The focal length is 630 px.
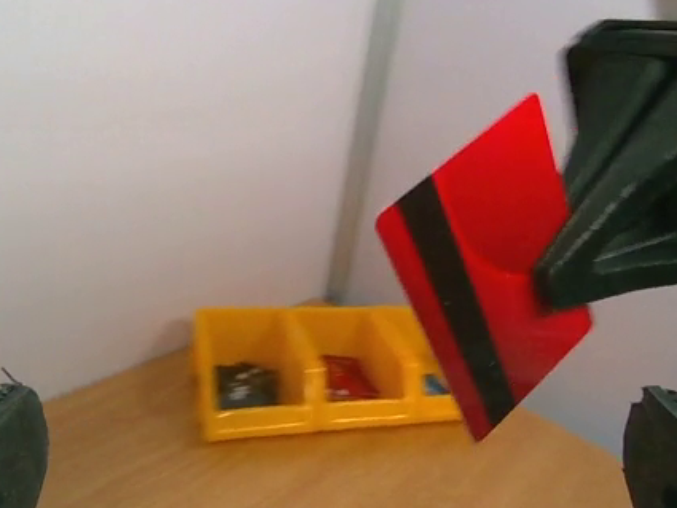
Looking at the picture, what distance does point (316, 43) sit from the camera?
0.819 metres

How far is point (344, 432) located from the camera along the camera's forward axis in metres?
0.732

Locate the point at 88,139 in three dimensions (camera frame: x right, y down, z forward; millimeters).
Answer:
(-252, -115, 615)

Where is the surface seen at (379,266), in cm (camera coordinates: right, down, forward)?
(6.6, 1.9, 100.3)

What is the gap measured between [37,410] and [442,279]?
0.085 metres

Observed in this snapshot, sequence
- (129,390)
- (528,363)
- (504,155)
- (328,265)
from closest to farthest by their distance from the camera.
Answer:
(504,155)
(528,363)
(129,390)
(328,265)

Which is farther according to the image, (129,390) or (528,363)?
(129,390)

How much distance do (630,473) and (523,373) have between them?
0.069 m

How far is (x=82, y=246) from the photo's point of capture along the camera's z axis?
65.9 cm

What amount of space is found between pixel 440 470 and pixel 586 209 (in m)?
0.596

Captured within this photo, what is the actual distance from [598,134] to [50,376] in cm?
66.8

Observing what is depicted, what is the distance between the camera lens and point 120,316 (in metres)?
0.735

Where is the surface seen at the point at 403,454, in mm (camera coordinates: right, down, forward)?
(73, 222, 715)

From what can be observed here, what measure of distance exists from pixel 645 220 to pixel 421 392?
1.911 ft

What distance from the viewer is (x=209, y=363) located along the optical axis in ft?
2.236

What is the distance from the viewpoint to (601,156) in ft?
0.557

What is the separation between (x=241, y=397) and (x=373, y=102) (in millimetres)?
472

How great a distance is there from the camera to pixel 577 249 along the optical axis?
0.509 ft

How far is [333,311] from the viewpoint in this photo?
0.834m

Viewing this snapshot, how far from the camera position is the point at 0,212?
57.5 centimetres

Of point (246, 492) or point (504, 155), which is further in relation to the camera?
point (246, 492)

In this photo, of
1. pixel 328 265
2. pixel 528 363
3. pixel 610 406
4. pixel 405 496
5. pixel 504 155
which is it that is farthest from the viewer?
pixel 328 265

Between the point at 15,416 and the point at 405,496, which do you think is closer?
the point at 15,416
